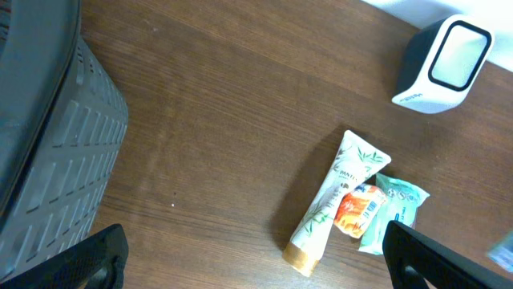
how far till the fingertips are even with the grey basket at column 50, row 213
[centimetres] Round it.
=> 6
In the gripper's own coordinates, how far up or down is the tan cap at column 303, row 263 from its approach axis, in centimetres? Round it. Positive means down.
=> +23
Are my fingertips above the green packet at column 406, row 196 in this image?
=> No.
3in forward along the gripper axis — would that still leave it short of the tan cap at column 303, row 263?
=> Yes.
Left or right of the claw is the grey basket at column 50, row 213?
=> left
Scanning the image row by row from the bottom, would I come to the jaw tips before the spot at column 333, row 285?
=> No.
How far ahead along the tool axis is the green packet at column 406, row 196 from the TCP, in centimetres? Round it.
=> 24
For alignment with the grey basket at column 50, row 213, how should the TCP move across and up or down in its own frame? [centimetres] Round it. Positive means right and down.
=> [-13, +4]
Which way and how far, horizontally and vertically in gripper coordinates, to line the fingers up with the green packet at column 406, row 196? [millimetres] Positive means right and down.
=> [+221, +163]
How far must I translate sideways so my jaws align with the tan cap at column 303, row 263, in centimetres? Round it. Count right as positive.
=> +6
